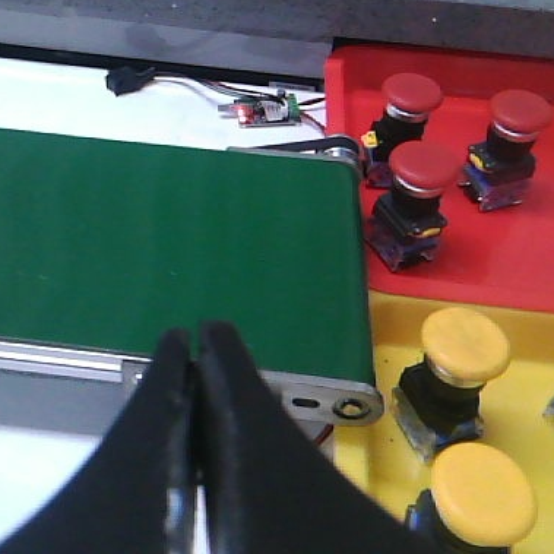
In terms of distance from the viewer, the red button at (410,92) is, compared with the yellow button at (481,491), farther.
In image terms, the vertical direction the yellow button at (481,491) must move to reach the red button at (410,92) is up.
